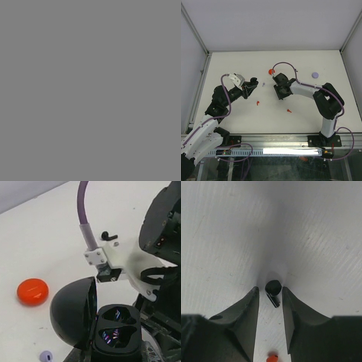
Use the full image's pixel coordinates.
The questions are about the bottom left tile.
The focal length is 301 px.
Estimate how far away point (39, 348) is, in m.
0.424
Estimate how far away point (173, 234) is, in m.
0.229
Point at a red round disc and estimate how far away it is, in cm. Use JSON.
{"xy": [33, 291], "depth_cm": 46.5}
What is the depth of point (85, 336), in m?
0.119
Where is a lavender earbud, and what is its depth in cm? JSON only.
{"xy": [46, 358], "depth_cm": 40.6}
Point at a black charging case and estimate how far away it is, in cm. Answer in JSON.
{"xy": [116, 343], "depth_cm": 12.6}
